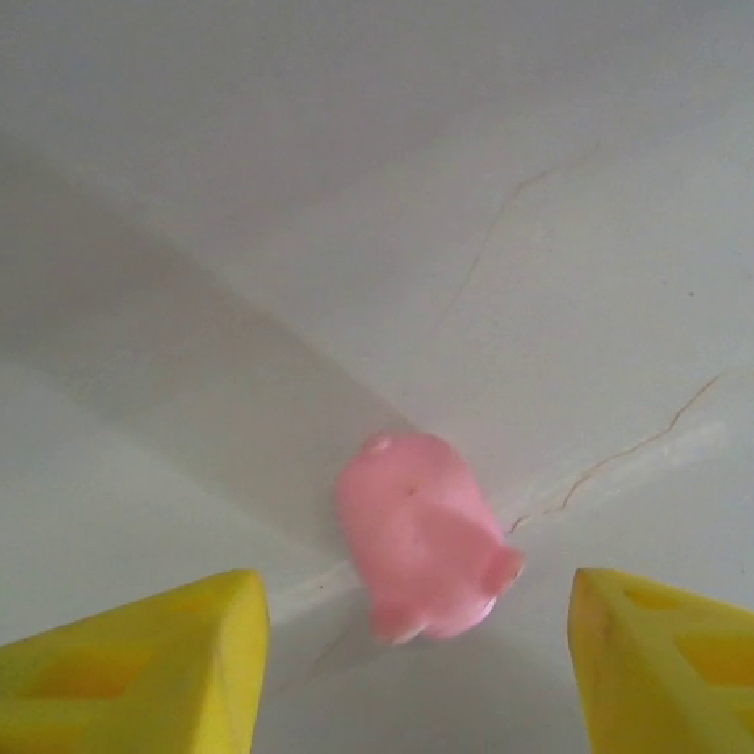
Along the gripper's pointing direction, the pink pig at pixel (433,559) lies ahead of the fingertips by 24 millimetres.
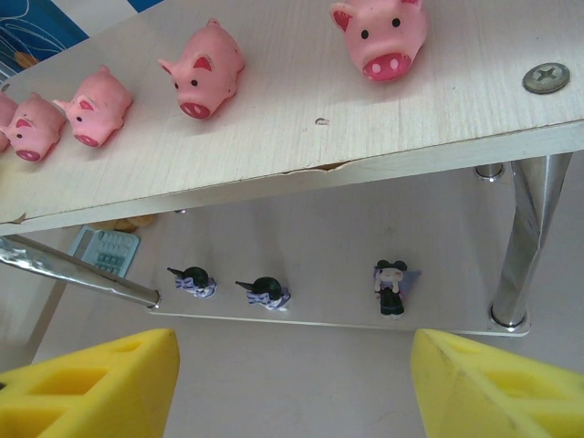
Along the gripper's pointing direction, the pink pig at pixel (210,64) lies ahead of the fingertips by 113 millimetres.
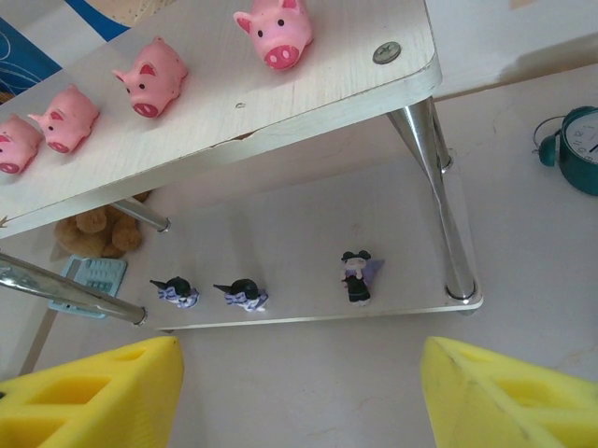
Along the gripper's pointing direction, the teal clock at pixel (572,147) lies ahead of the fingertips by 329 millimetres.
